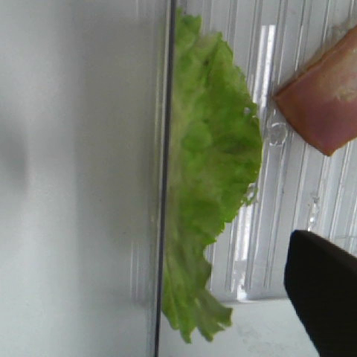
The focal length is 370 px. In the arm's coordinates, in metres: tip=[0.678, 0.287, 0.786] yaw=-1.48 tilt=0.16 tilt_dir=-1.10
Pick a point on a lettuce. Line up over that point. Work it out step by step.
Lettuce: pixel (213, 170)
Where the gripper would land: (122, 195)
Gap right in the image ≈ 0.041 m
Gap up in the image ≈ 0.013 m
Image right, in the arm's axes = (cos(yaw), sin(yaw)) = (cos(-1.48), sin(-1.48)) = (0.091, -0.996)
Image up, in the arm's axes = (-sin(yaw), cos(yaw)) = (0.996, 0.091)
Move = gap right * image right + gap up * image up = 0.041 * (0.091, -0.996) + 0.013 * (0.996, 0.091) = (0.017, -0.040) m
Target = tip + move = (0.678, 0.287) + (0.017, -0.040) = (0.695, 0.247) m
Length of the move = sqrt(0.017^2 + (-0.040)^2) = 0.043 m
Lined up to begin with (within 0.02 m)? 0.043 >= 0.02, so no
